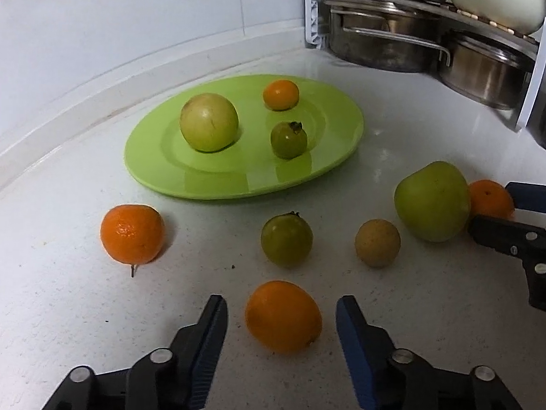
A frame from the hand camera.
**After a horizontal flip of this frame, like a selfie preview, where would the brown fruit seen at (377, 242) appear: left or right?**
left

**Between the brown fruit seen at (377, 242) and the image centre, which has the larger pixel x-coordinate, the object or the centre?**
the object

